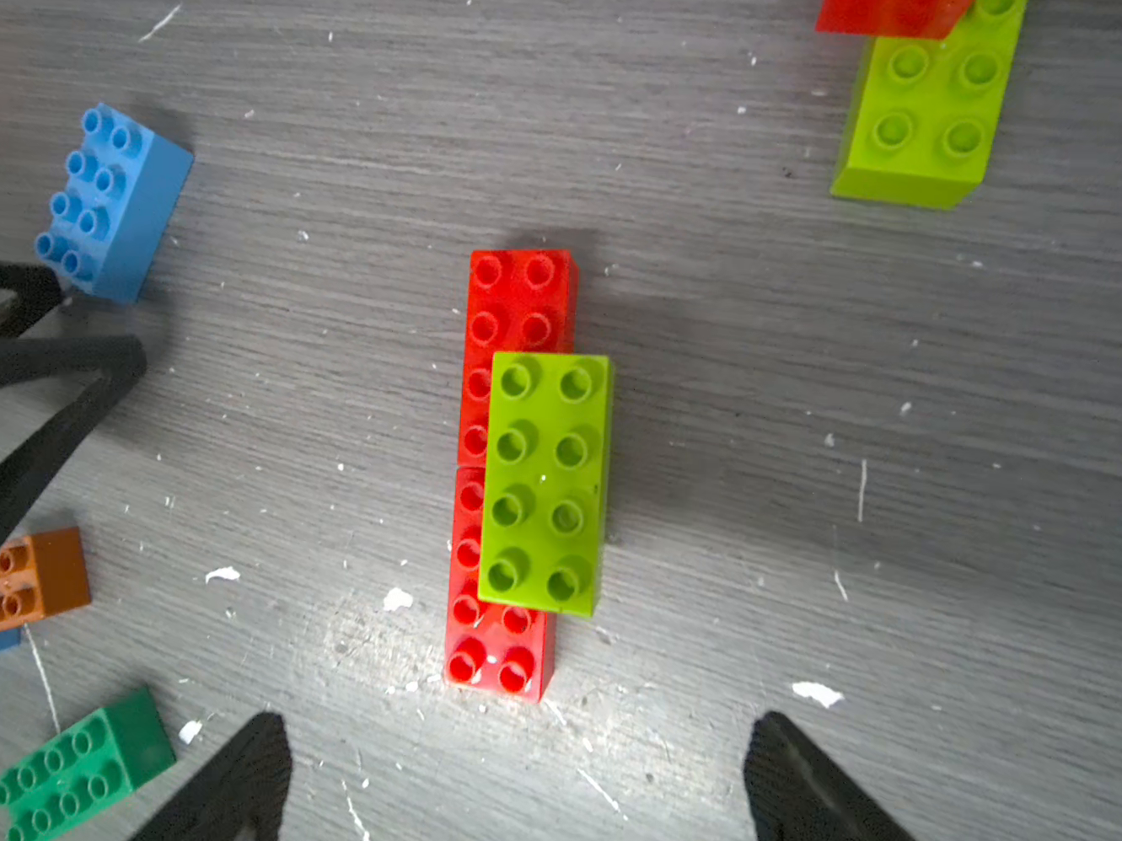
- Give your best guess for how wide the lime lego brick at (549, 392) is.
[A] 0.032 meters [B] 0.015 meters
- [A] 0.032 meters
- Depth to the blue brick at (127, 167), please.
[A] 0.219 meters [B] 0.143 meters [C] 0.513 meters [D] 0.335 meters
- [A] 0.219 meters
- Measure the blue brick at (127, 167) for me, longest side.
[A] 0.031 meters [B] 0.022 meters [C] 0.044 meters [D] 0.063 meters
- [D] 0.063 meters
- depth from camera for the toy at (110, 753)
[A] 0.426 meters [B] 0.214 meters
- [B] 0.214 meters
